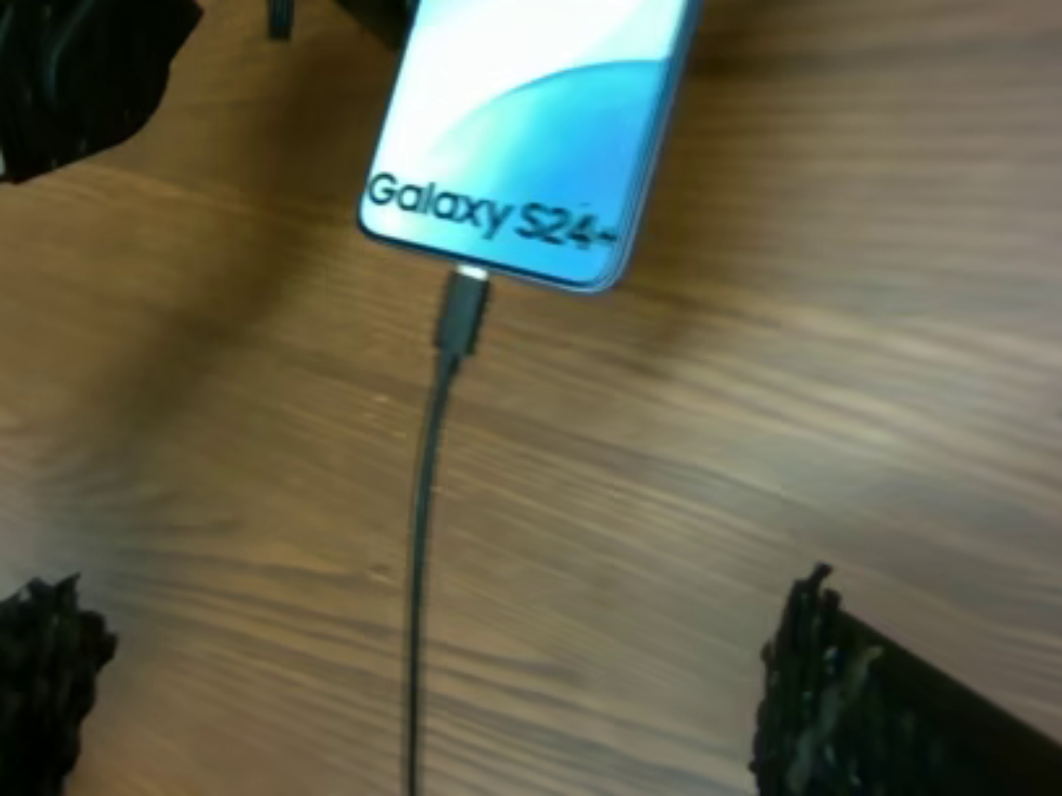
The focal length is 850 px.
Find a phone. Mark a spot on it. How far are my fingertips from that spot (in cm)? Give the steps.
Where the fingertips would meet: at (437, 633), depth: about 9.5 cm
Phone: at (542, 58), depth: about 21.2 cm
Forward = object depth - fingertip depth = 21.2 - 9.5 = 11.7 cm
Right of the fingertips: about 2.6 cm
Down from the fingertips: about -10.1 cm
Total distance = sqrt(forward^2 + right^2 + down^2) = sqrt(11.7^2 + 2.6^2 + (-10.1)^2) = 15.7 cm
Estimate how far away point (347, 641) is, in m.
0.39
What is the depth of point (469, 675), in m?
0.36
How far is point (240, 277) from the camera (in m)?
0.45
